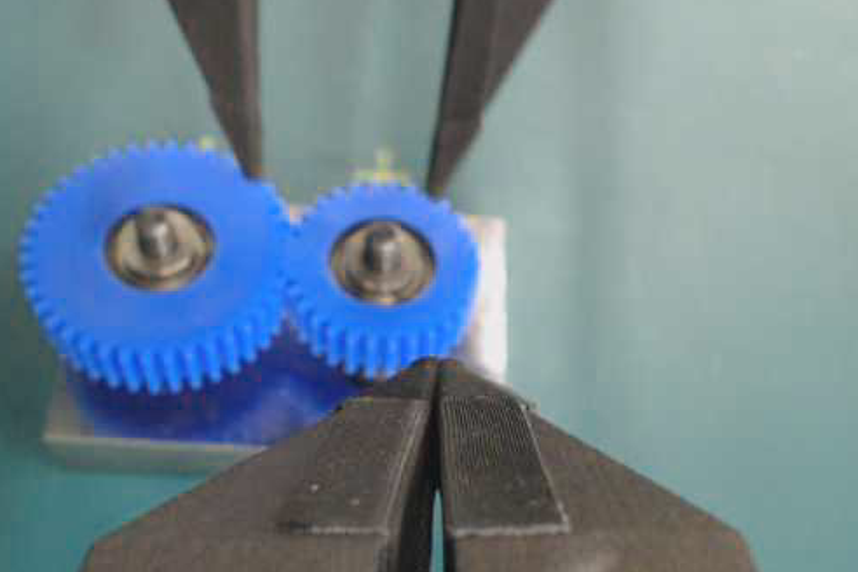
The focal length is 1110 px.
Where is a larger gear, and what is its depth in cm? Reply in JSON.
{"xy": [149, 311], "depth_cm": 32.7}
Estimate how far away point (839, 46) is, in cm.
50.2
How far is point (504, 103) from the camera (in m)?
0.466
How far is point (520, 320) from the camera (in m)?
0.412
